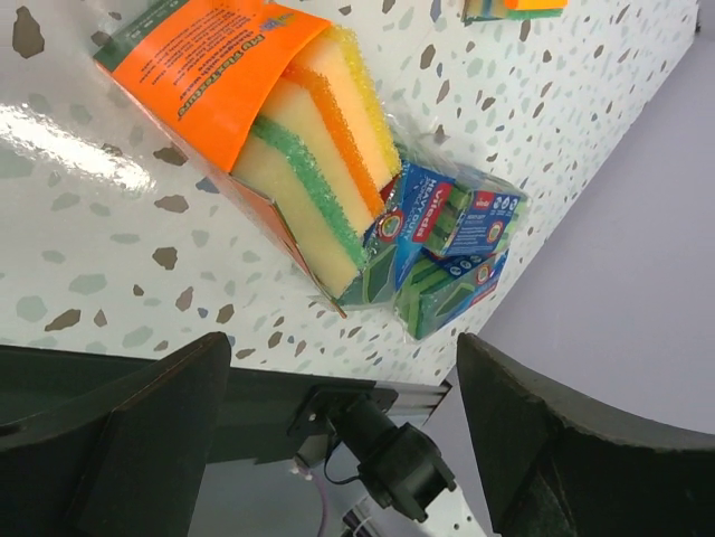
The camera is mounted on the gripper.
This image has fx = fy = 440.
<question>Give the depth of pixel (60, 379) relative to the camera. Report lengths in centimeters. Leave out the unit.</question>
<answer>27.8</answer>
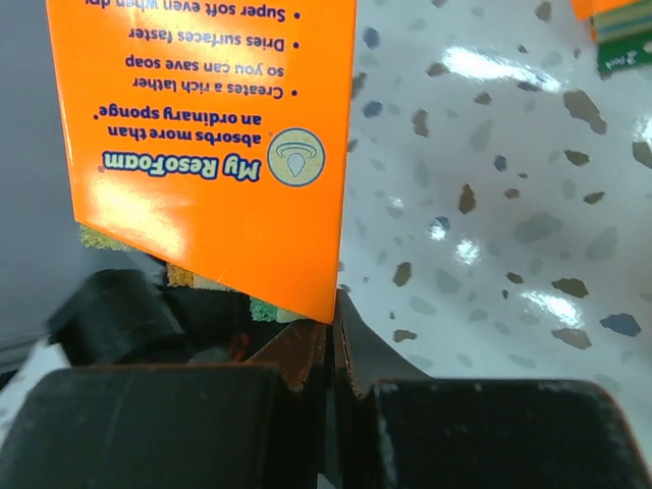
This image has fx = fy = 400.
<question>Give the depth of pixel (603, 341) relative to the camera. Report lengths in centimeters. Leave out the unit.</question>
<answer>23.2</answer>
